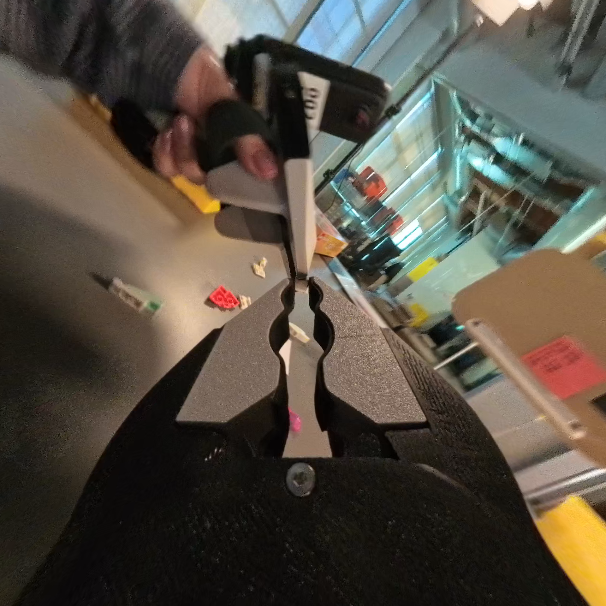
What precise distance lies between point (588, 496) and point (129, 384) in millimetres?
3336

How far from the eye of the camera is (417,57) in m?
2.827

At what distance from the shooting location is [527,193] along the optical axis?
3.658m

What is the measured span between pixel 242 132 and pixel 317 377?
5.20 inches

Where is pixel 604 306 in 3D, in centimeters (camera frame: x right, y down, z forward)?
(50.3, 0.6, 42.4)

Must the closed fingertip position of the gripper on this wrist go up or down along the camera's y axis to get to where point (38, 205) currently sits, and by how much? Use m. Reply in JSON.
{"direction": "up", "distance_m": 0.048}

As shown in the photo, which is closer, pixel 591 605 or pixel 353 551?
pixel 353 551

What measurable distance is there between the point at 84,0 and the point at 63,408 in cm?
19.1

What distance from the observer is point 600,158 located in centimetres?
208.5

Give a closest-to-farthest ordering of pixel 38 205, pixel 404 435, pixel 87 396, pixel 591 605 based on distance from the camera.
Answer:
pixel 404 435
pixel 87 396
pixel 38 205
pixel 591 605

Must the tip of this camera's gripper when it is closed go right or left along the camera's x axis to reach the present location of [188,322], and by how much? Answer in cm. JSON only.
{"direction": "left", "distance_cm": 8.5}

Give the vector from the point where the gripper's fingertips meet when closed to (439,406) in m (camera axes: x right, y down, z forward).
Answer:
(0.037, 0.041, -0.086)

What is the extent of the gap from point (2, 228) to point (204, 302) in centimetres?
11.9

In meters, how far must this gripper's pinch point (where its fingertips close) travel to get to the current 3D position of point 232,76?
0.173

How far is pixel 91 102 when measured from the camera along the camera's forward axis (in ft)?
0.954

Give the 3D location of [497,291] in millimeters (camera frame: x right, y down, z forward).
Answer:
(378, -22, 495)

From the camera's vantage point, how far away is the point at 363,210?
4377 mm

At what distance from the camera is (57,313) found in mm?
130

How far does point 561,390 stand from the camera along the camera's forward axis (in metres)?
0.403

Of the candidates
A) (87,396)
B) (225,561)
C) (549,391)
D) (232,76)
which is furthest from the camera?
(549,391)

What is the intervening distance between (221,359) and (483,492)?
0.073 meters

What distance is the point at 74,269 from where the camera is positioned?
151 mm

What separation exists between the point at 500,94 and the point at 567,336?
10.857 feet

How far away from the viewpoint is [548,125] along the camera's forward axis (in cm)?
228.6

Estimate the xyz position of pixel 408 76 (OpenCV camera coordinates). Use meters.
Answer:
(1.273, -2.719, 3.057)

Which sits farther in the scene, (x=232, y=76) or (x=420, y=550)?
(x=232, y=76)

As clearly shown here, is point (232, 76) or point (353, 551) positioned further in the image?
point (232, 76)
